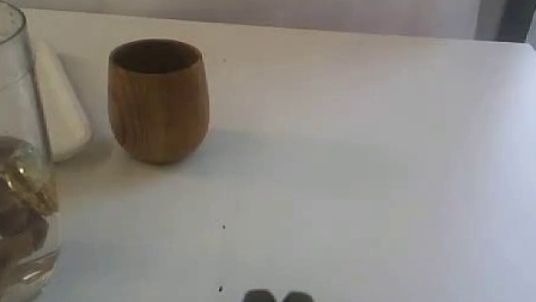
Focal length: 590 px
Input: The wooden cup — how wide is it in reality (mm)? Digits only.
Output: 73
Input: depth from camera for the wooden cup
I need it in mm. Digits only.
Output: 412
